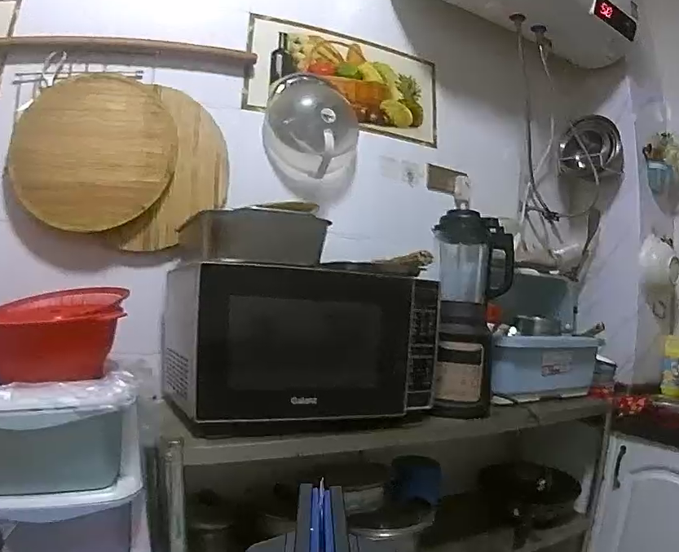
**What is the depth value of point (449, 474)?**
1.39 m

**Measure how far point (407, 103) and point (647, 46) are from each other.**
1.20 m

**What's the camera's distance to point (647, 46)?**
1.64 m

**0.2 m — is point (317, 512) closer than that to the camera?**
yes

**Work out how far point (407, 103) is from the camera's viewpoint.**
1.40 m

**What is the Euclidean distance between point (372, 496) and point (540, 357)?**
0.54 m

